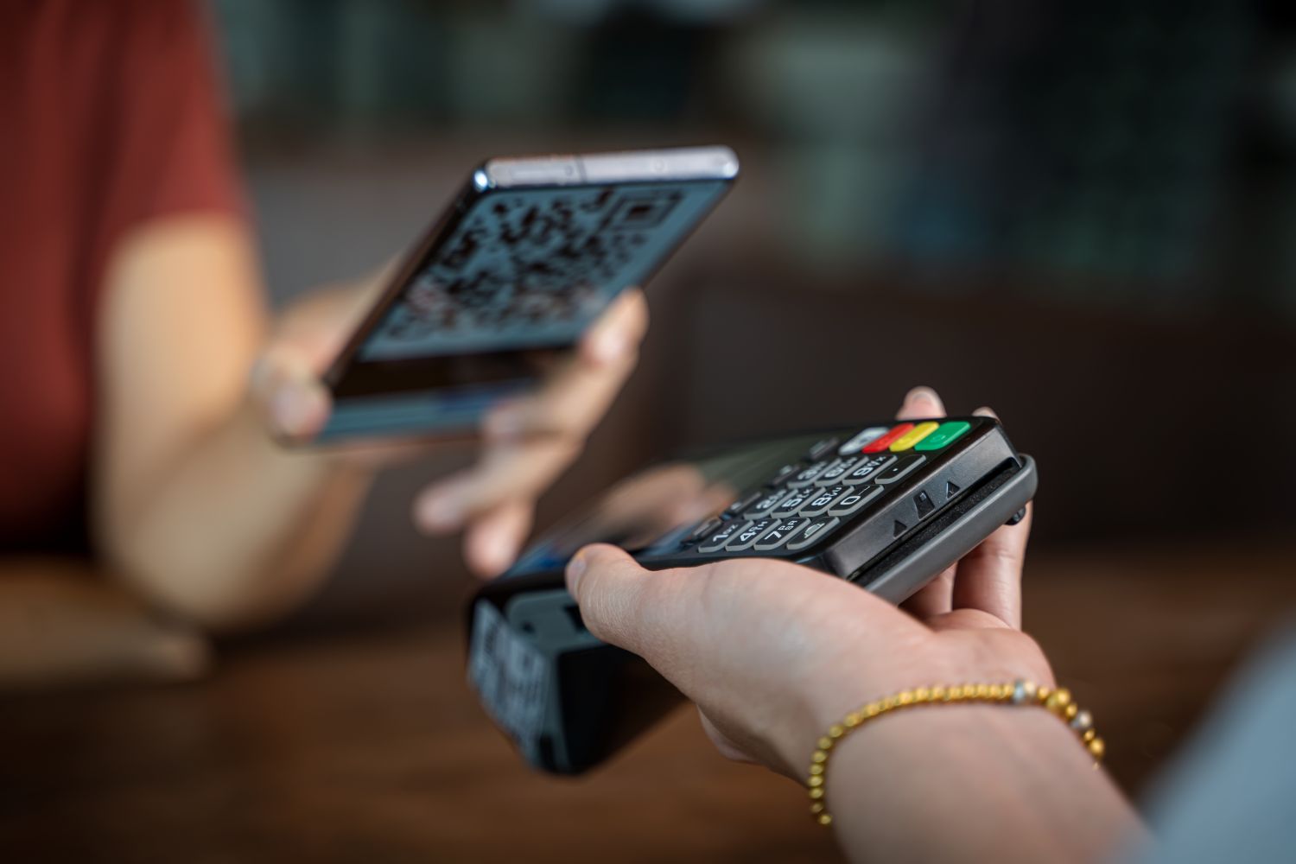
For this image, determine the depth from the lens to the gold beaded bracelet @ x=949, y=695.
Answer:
39.9 cm.
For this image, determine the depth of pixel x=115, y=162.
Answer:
85.4 cm.
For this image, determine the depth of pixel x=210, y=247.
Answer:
85.2 cm.
